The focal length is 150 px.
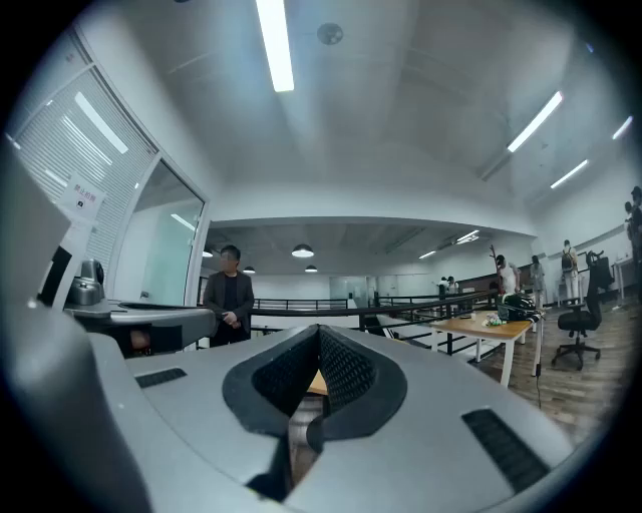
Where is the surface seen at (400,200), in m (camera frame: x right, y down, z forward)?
(1.155, -0.764, 1.981)

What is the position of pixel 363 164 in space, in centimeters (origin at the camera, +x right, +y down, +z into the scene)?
(69.0, -143.3, 219.3)

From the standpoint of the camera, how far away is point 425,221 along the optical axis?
1939 mm

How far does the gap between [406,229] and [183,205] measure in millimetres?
5960

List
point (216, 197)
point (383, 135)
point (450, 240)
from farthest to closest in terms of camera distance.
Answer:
1. point (450, 240)
2. point (383, 135)
3. point (216, 197)

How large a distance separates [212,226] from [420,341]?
536.3 centimetres

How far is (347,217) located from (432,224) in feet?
4.54

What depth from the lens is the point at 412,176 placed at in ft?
7.03

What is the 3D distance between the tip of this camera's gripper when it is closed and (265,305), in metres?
7.55

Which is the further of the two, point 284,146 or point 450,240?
point 450,240

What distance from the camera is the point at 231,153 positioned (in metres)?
2.15

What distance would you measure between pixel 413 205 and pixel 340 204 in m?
1.10

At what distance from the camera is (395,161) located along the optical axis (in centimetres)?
223.5

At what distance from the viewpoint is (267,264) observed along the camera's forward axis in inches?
267.51

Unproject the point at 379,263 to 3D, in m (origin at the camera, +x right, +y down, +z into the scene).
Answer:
(2.725, 0.436, 6.744)

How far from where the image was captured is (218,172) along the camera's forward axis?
1.89 metres

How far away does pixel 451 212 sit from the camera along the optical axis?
6.406 ft

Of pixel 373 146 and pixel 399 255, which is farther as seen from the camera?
pixel 399 255

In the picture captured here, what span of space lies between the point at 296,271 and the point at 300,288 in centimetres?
84.4

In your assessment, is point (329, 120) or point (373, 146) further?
point (373, 146)

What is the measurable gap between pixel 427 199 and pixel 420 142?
126.9 centimetres

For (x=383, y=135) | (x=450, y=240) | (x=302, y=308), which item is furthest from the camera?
(x=302, y=308)

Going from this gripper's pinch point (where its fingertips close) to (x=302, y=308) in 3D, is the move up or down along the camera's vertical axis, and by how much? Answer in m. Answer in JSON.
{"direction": "down", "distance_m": 2.455}

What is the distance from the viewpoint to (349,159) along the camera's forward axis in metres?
2.23

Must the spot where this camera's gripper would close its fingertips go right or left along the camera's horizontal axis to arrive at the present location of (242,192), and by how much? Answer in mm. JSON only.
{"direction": "left", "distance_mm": 1160}

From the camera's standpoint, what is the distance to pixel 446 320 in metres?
1.44

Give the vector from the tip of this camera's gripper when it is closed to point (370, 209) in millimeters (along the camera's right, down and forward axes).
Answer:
(670, -636, 1816)
